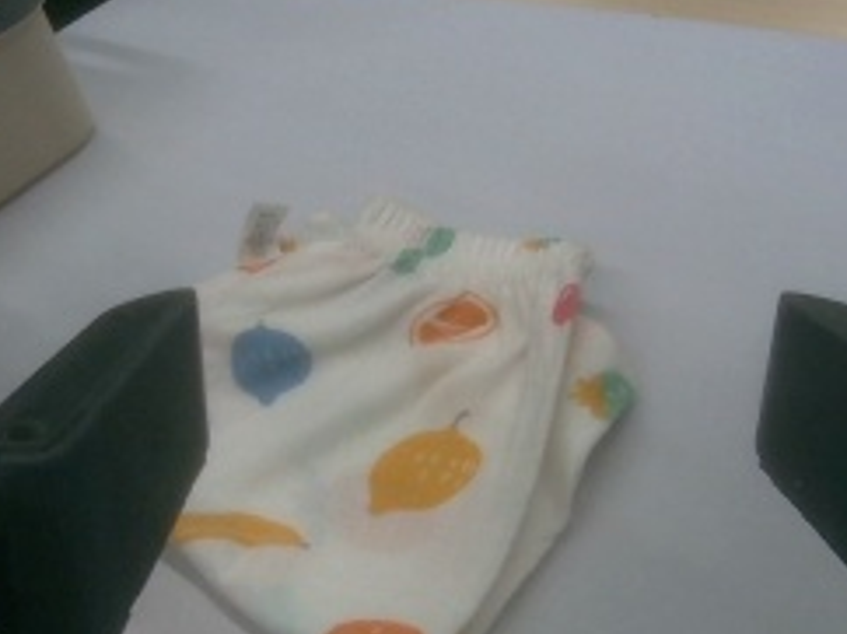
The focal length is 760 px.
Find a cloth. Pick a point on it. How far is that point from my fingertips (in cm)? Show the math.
Where the fingertips would meet: pixel (472, 324), depth ≈ 11.2 cm
Cloth: pixel (421, 394), depth ≈ 23.9 cm
Ahead = object depth - fingertip depth = 23.9 - 11.2 = 12.7 cm
Right of the fingertips ≈ -0.6 cm
Down from the fingertips ≈ 2.9 cm
Straight-line distance = sqrt(ahead^2 + right^2 + down^2) = sqrt(12.7^2 + (-0.6)^2 + 2.9^2) = 13.0 cm
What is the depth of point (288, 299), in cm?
26.7
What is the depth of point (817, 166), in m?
0.29
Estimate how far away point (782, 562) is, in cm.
19.1
